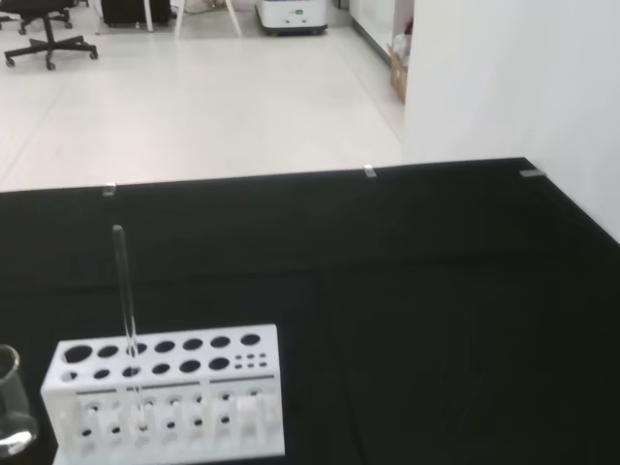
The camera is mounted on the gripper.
the rack located at (166, 391) camera distance = 625 mm
distance from camera to the rod located at (126, 299) = 558 mm
the surface at (483, 354) camera distance = 737 mm
the surface at (273, 140) or the surface at (427, 170) in front = The surface at (427, 170)
depth of the surface at (80, 268) = 898 mm
closer to viewer the surface at (124, 164) vs the surface at (317, 24) = The surface at (124, 164)
estimated depth of the surface at (46, 264) = 908 mm
measured distance the rod located at (126, 299) to the rack located at (166, 391) = 126 mm
